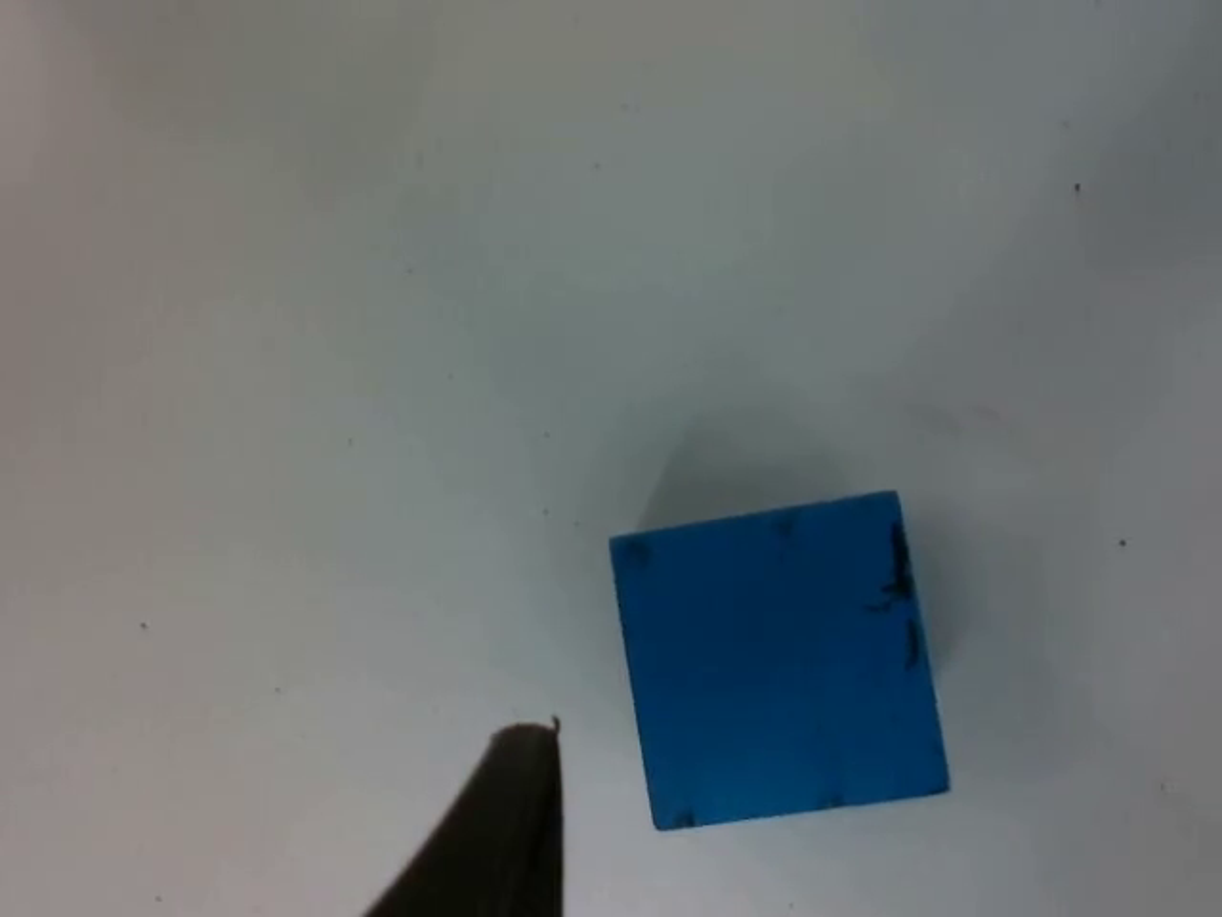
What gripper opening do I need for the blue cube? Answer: 4.8 centimetres
